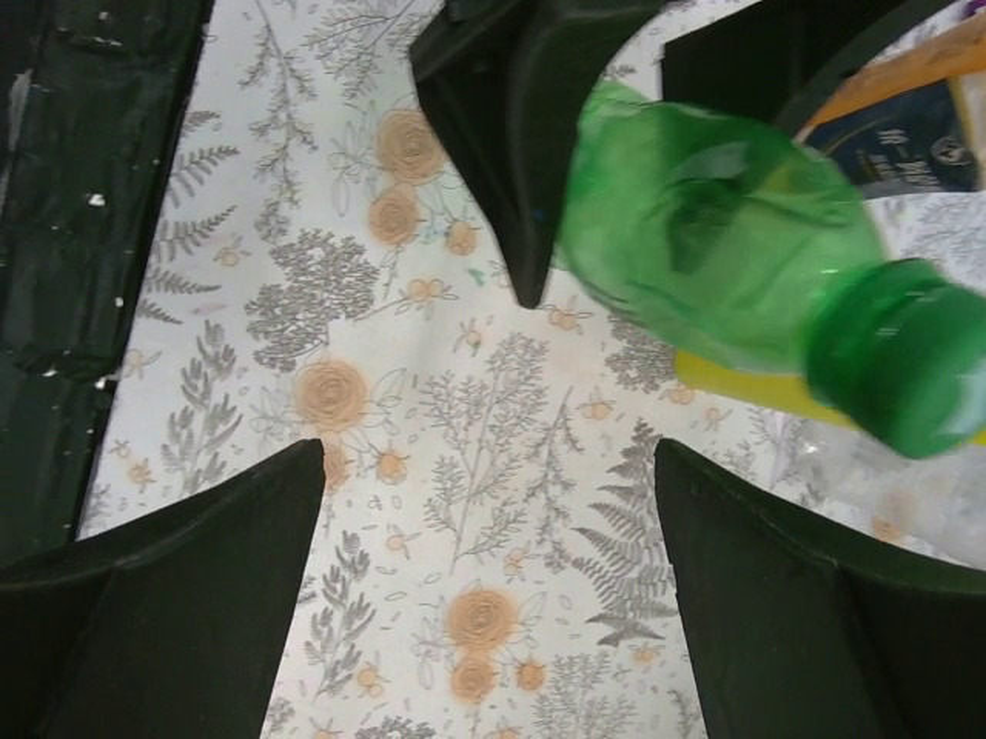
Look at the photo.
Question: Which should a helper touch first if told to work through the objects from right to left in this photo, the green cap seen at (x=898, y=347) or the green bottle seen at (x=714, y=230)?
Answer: The green cap.

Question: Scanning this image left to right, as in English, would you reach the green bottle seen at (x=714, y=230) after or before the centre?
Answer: After.

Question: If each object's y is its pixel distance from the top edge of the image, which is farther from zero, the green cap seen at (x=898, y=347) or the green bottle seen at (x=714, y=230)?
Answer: The green cap.

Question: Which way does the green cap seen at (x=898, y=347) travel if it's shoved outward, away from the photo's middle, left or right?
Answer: Right.

